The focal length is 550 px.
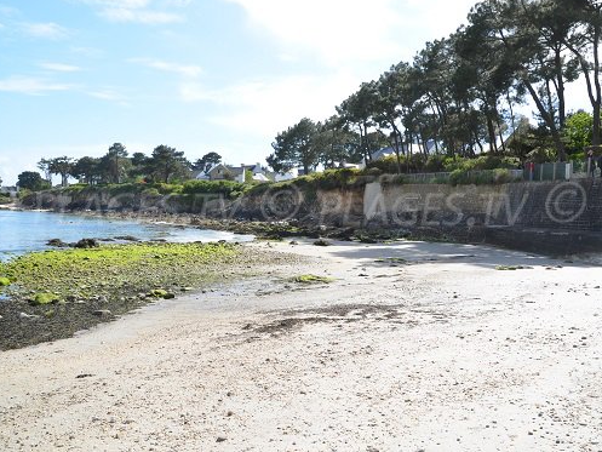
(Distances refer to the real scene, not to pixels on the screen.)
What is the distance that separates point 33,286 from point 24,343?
25.0 ft

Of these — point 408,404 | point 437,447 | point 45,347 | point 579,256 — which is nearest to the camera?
point 437,447

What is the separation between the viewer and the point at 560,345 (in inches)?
347

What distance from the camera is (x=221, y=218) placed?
76161mm

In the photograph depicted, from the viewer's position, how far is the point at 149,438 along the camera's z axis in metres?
6.19

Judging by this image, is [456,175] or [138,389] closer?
[138,389]

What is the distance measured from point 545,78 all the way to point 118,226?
4662cm

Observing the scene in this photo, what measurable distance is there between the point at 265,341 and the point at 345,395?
11.1 ft

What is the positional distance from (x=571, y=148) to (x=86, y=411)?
4116cm

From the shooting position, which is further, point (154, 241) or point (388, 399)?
point (154, 241)

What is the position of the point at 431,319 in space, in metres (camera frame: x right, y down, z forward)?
(2.78, 1.98, 11.52)

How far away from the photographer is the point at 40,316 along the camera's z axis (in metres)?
13.5

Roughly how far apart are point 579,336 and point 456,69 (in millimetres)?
36271

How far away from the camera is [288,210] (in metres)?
67.6

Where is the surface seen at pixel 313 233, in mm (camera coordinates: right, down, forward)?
(964, 570, 42831)

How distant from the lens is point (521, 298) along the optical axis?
43.9 ft

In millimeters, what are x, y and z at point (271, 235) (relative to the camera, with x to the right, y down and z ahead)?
(-2234, 751, 42356)

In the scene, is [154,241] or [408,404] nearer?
[408,404]

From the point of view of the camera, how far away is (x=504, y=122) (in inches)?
2023

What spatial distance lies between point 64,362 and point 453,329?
23.3ft

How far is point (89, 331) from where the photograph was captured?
39.6ft

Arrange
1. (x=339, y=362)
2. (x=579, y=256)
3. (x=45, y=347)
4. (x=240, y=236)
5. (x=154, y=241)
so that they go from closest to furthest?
(x=339, y=362)
(x=45, y=347)
(x=579, y=256)
(x=154, y=241)
(x=240, y=236)

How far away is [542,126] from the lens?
4167 cm
